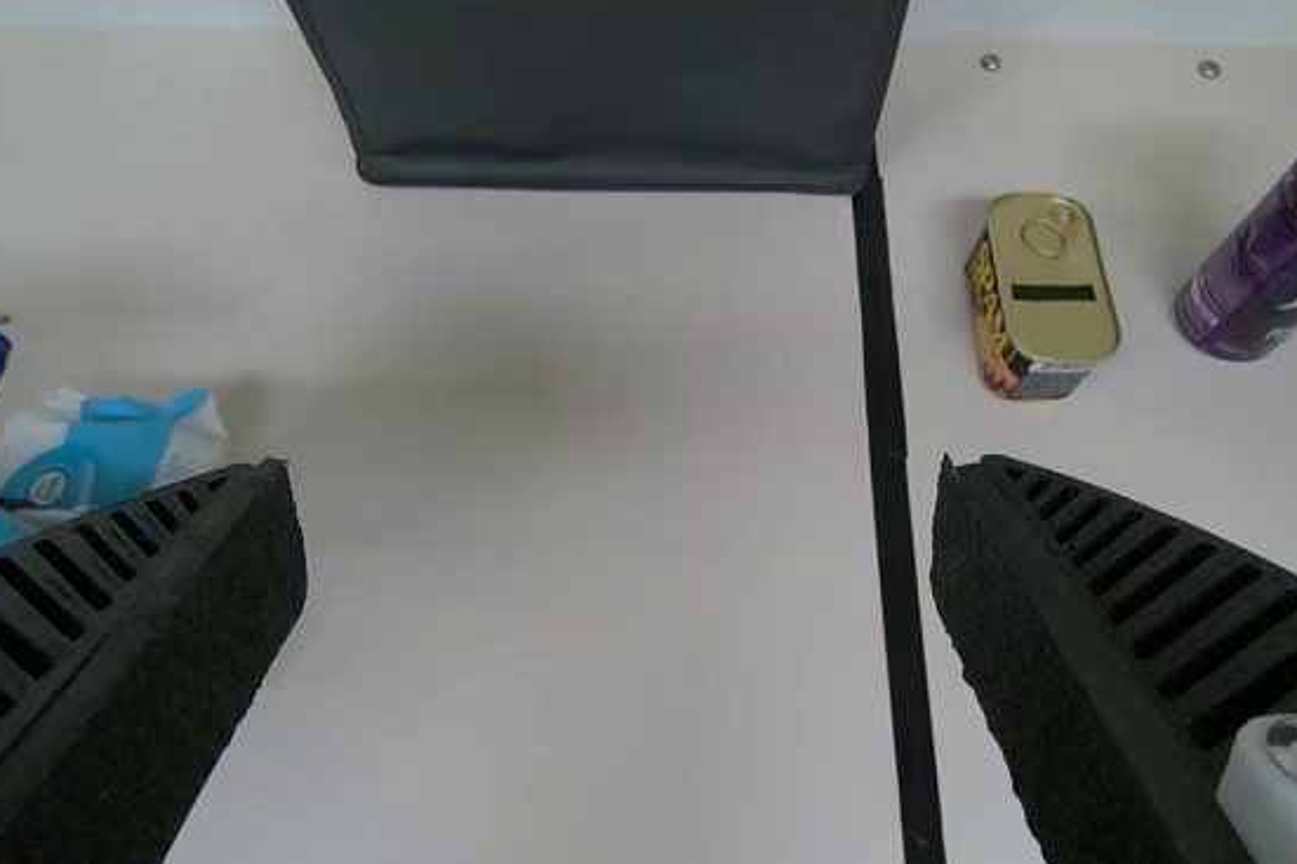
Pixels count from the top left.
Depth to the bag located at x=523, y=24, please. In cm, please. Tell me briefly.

Seen from the camera, the bag located at x=523, y=24 lies at a depth of 44.8 centimeters.

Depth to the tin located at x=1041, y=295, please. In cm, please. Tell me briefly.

Seen from the camera, the tin located at x=1041, y=295 lies at a depth of 46.4 centimeters.

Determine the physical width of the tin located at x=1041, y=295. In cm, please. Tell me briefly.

The physical width of the tin located at x=1041, y=295 comes out to 6.6 centimeters.

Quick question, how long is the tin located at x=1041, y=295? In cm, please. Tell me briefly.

The longest visible dimension of the tin located at x=1041, y=295 is 10.9 centimeters.

